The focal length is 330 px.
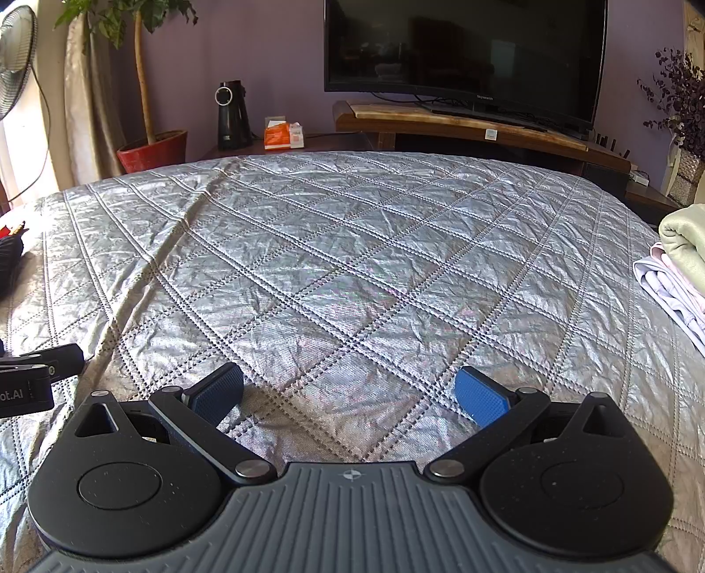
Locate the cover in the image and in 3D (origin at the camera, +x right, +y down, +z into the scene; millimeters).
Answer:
(352, 264), at (1, -23, 238)

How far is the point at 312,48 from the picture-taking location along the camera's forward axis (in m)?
1.011

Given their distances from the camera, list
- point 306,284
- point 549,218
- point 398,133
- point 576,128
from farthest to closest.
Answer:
1. point 576,128
2. point 398,133
3. point 549,218
4. point 306,284

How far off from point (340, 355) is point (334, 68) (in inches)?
39.32

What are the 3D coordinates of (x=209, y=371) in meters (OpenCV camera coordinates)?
(-0.074, 0.039, 0.157)

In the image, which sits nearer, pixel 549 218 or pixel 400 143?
pixel 549 218

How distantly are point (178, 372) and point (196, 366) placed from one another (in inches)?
0.43

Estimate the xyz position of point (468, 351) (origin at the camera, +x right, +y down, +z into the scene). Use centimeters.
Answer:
(6.4, 3.0, 17.2)

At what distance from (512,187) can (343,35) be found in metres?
0.792

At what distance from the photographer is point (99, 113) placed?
764 mm

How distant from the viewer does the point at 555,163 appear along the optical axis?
96.0cm

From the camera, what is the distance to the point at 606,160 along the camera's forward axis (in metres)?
0.898

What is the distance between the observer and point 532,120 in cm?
99.2

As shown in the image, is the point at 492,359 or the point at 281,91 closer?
the point at 492,359

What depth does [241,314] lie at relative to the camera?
0.627ft

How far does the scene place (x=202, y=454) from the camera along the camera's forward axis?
59 mm

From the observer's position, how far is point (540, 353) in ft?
0.551

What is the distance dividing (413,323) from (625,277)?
0.233 m
